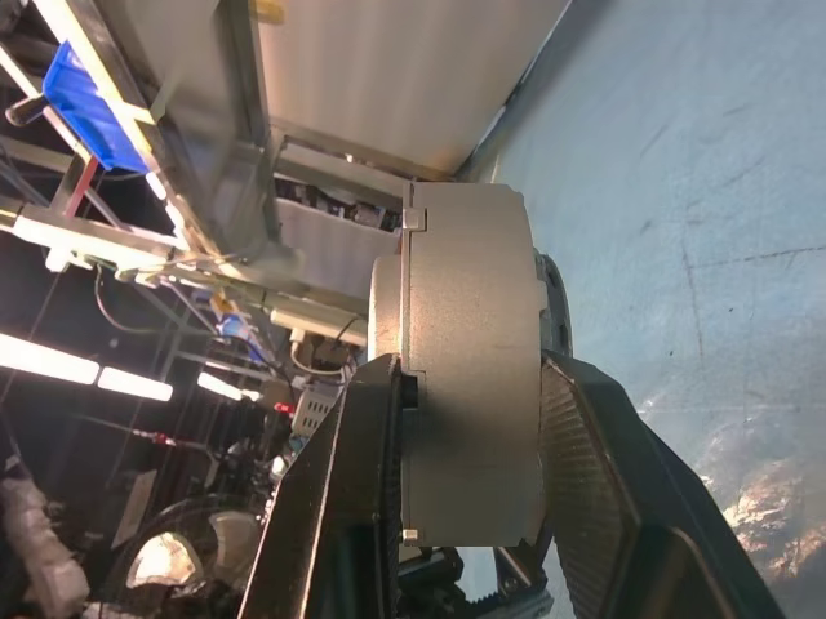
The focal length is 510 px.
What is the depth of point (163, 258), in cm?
82.1
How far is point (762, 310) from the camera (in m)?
0.189
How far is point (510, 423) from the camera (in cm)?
9.2
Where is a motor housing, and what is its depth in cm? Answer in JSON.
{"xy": [469, 348], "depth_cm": 9.2}
